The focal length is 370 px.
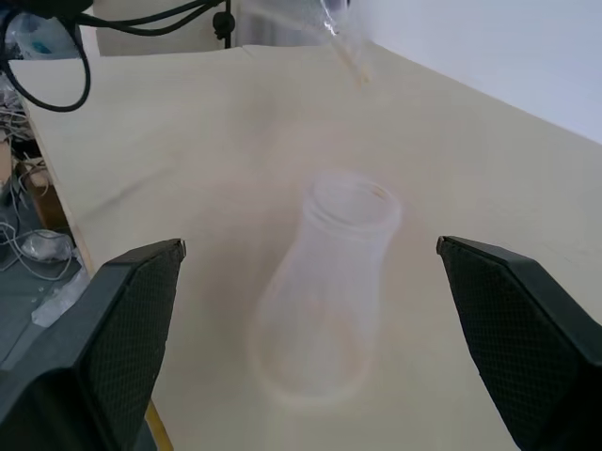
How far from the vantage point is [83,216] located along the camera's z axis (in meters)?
0.32

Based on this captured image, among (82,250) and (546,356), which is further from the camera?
(82,250)

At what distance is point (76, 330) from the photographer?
0.06 m

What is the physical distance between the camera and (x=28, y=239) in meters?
1.03

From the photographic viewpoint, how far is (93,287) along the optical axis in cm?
6.8

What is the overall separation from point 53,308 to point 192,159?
821mm

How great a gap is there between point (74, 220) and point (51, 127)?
181 mm

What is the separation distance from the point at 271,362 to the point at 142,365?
0.564 ft

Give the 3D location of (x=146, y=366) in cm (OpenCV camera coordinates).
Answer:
(-3.0, 2.9, 7.5)

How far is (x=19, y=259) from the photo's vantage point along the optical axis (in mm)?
1068

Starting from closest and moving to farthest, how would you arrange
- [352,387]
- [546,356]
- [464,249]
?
[546,356] → [464,249] → [352,387]

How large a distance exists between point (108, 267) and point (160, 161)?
1.162 feet

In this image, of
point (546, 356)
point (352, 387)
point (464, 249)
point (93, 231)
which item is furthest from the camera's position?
point (93, 231)

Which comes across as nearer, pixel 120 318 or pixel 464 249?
pixel 120 318

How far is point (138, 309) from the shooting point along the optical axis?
0.07m

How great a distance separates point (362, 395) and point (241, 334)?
8.5cm

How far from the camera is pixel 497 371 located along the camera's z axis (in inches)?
2.95

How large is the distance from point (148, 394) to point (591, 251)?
0.43m

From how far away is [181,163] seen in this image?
0.40 metres

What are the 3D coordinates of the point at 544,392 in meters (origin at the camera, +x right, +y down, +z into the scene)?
(0.042, 0.028, 0.062)

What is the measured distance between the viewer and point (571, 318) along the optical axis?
0.202 feet

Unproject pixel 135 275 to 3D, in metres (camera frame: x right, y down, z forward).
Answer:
(-0.031, 0.010, 0.071)
